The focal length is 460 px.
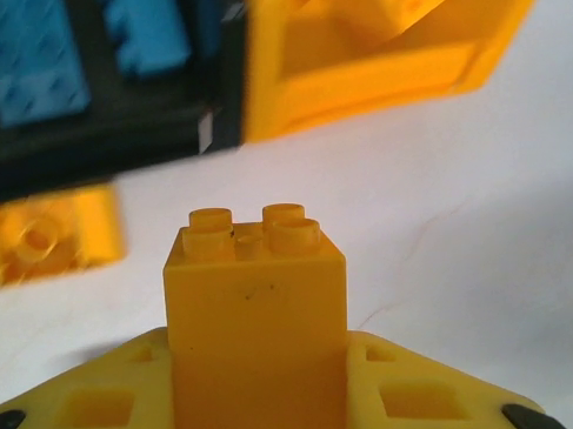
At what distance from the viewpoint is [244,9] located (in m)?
0.134

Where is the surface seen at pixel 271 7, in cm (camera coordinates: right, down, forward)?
(-0.5, -6.2, 13.6)

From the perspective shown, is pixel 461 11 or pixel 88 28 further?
pixel 461 11

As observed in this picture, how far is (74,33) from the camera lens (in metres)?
0.172

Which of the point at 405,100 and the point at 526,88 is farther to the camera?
the point at 526,88

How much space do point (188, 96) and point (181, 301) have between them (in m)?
0.118

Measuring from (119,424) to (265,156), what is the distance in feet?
0.533

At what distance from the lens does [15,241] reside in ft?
0.551

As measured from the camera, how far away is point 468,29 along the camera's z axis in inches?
8.15

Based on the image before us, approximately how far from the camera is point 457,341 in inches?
10.42

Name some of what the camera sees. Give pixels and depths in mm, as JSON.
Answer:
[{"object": "yellow-orange lego", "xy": [254, 342], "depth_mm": 78}, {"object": "black container", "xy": [54, 160], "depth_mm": 153}, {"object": "yellow container", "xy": [348, 99], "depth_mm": 191}]

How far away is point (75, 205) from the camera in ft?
0.571

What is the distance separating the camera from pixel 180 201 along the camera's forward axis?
20.8 centimetres

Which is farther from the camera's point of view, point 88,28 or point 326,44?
point 326,44

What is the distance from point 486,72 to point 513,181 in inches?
3.28

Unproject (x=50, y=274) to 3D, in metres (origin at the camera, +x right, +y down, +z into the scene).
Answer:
(-0.091, 0.023, 0.172)

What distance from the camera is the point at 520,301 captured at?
27.8 cm

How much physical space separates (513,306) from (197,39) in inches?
9.01
